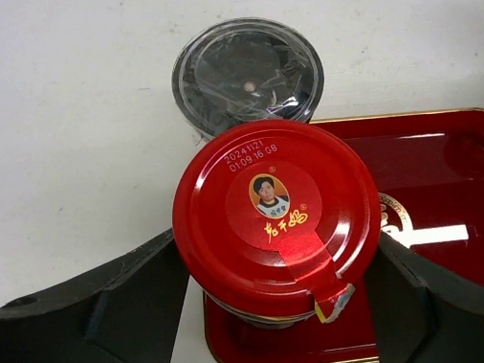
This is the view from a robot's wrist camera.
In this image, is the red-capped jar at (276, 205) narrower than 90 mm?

yes

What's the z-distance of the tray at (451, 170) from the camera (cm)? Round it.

about 29 cm

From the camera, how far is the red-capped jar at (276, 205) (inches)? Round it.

about 4 in

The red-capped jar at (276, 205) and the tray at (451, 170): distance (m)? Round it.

about 0.22 m

